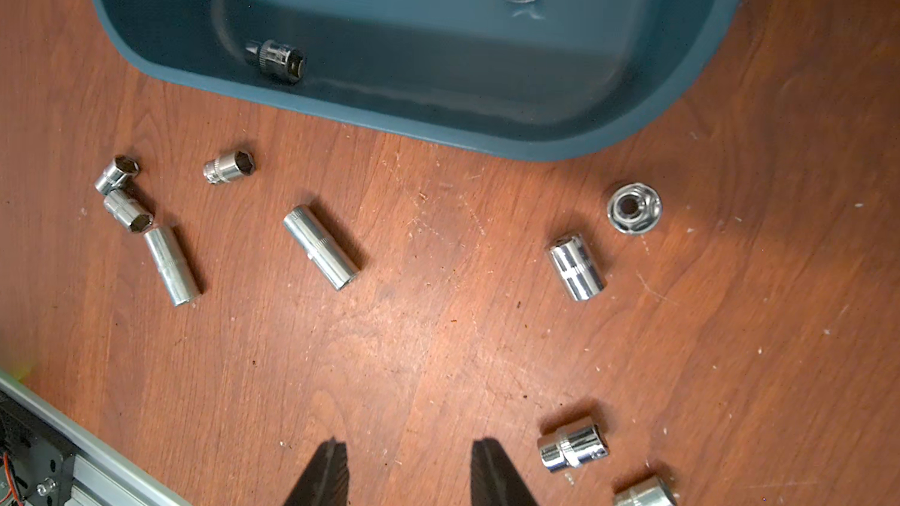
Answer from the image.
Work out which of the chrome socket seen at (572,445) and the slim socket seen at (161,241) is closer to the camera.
the chrome socket
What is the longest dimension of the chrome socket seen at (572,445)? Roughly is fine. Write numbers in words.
one inch
